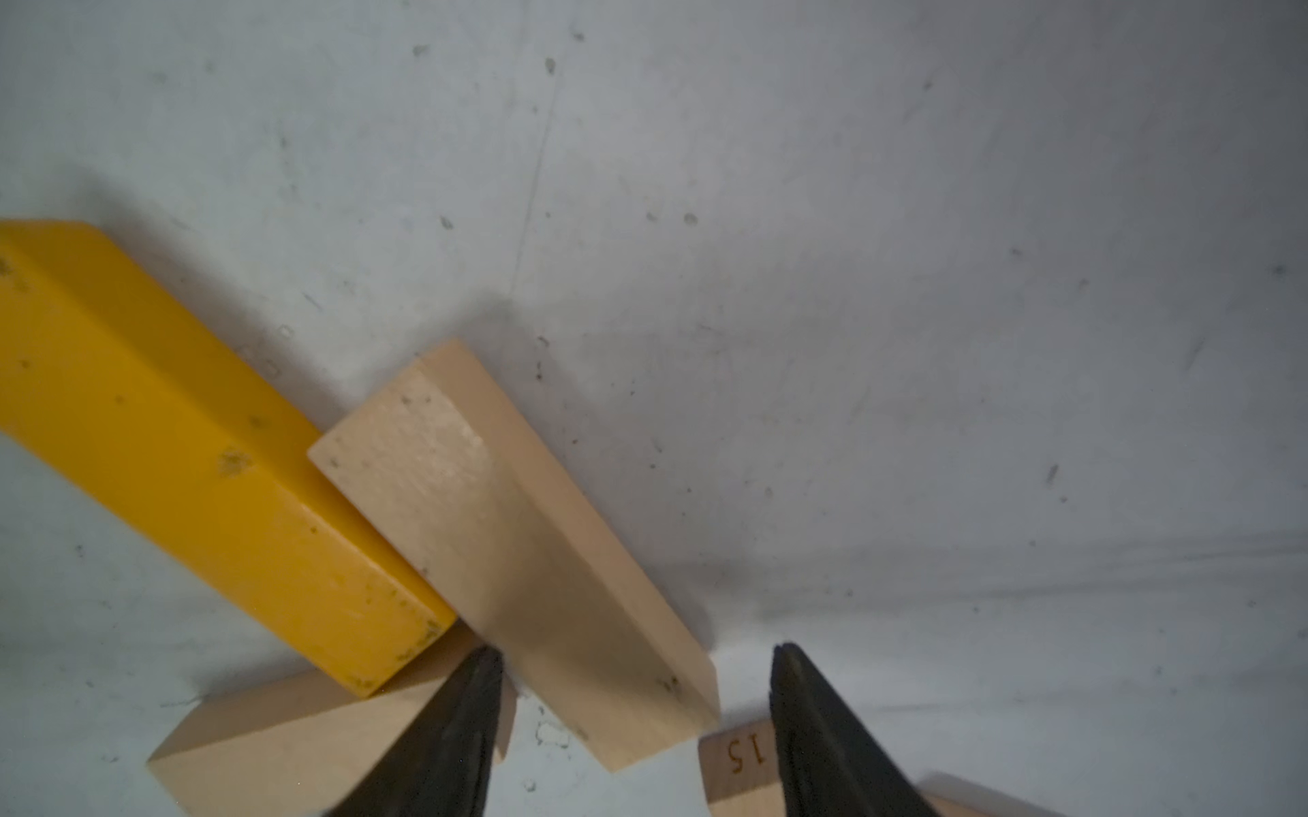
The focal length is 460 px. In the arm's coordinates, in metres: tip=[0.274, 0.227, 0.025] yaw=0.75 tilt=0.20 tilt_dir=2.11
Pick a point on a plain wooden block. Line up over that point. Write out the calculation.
Plain wooden block: at (523, 537)
Where the gripper would land: (640, 669)
Error right in the picture ≈ -0.022 m
Error up in the picture ≈ 0.031 m
Picture right, in the arm's axes = (cos(yaw), sin(yaw)) = (cos(0.75), sin(0.75)) = (0.732, 0.682)
Picture up, in the arm's axes = (-sin(yaw), cos(yaw)) = (-0.682, 0.732)
Move = error right · picture right + error up · picture up = -0.022 · (0.732, 0.682) + 0.031 · (-0.682, 0.732) = (-0.037, 0.008) m
Goal = tip + move = (0.274, 0.227) + (-0.037, 0.008) = (0.237, 0.235) m
Distance to move = √((-0.037)² + 0.008²) = 0.038 m
Lined up before the move (within 0.02 m)? 0.038 ≥ 0.02, so no
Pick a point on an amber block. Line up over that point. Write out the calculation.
Amber block: at (198, 459)
Where the gripper would land: (640, 669)
Error right in the picture ≈ -0.075 m
Error up in the picture ≈ 0.046 m
Picture right, in the arm's axes = (cos(yaw), sin(yaw)) = (cos(0.75), sin(0.75)) = (0.732, 0.682)
Picture up, in the arm's axes = (-sin(yaw), cos(yaw)) = (-0.682, 0.732)
Move = error right · picture right + error up · picture up = -0.075 · (0.732, 0.682) + 0.046 · (-0.682, 0.732) = (-0.086, -0.017) m
Goal = tip + move = (0.274, 0.227) + (-0.086, -0.017) = (0.188, 0.210) m
Distance to move = √((-0.086)² + (-0.017)²) = 0.088 m
Lined up before the move (within 0.02 m)? 0.088 ≥ 0.02, so no
